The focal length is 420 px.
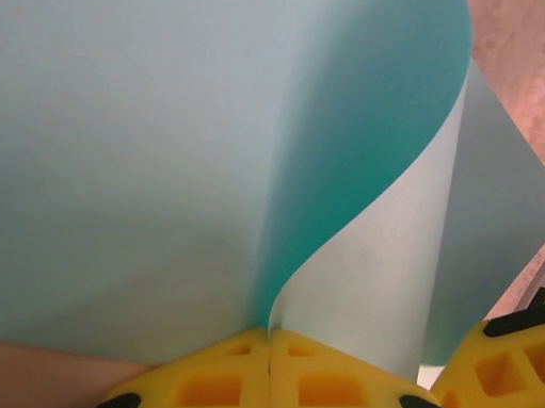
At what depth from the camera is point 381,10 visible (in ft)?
0.272

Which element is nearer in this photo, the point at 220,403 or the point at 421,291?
the point at 220,403

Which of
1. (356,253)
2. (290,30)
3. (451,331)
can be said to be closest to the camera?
(290,30)

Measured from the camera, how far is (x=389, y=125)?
0.090m

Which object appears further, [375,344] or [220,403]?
[375,344]

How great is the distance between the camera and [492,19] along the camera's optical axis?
0.142 m

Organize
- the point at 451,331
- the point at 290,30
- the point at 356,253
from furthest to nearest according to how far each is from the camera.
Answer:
the point at 451,331
the point at 356,253
the point at 290,30

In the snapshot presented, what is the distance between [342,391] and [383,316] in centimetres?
3.1

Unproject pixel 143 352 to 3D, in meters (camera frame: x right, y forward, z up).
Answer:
(-0.021, 0.069, -0.025)

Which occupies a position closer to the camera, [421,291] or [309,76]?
[309,76]

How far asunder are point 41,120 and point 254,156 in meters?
0.034

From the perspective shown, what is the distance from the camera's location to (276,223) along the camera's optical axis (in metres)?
0.080

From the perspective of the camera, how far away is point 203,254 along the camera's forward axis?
2.78 inches

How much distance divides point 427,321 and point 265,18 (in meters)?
0.088

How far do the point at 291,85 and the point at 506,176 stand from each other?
3.08 inches

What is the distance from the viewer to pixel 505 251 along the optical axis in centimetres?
12.4

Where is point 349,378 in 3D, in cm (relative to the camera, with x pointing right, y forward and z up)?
(1.3, 7.1, -2.9)

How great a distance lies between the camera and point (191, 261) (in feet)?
0.228

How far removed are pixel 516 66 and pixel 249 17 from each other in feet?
0.525

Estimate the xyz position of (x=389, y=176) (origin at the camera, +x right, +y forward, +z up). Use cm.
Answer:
(2.5, 9.1, 0.6)

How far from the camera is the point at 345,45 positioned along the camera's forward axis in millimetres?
79

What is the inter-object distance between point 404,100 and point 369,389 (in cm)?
5.9

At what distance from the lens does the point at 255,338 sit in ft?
0.276
